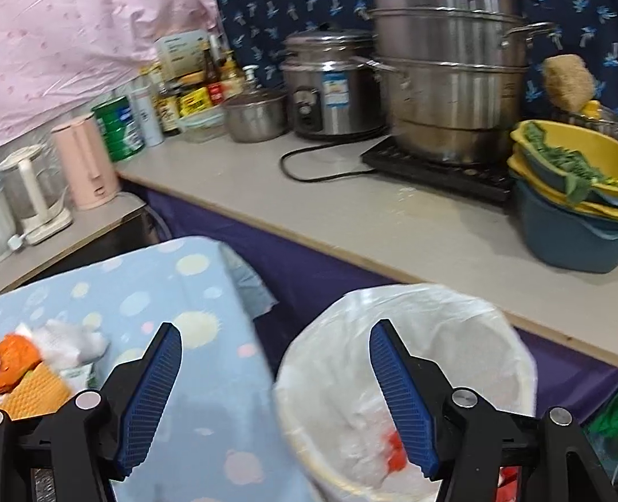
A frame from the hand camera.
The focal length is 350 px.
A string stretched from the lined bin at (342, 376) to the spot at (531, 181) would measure 0.333 meters.
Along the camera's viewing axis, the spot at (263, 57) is 1.138 meters out.
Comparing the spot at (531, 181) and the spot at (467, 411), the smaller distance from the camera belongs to the spot at (467, 411).
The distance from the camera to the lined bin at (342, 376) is 0.422 meters.
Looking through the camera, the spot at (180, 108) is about 1.029 meters away.
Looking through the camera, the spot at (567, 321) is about 0.318 meters away.
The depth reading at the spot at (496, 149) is 0.522 meters.
